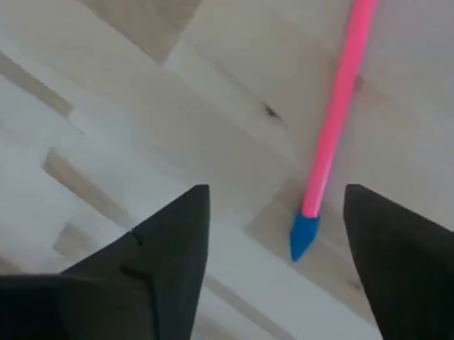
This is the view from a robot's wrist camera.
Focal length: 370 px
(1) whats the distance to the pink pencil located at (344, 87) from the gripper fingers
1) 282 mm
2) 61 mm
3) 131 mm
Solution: 2
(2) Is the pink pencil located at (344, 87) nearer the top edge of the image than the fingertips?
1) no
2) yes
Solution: 2
